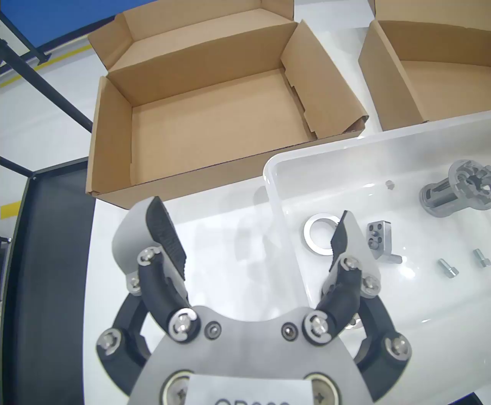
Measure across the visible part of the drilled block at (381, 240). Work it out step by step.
Physical size ~ 4.9 cm
Edge pixels: (375, 221), (388, 263)
Apparent size = sqrt((388 - 375)**2 + (263 - 221)**2) = 44 px
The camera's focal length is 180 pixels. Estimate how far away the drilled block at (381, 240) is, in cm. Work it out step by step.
Depth = focal length * physical size / apparent size = 180 * 4.9 / 44 = 20.0 cm
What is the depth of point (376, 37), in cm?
24.2
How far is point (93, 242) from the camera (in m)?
0.258
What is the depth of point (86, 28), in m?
1.120
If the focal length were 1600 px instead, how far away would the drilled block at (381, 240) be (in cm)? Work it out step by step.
Depth = focal length * physical size / apparent size = 1600 * 4.9 / 44 = 178.2 cm
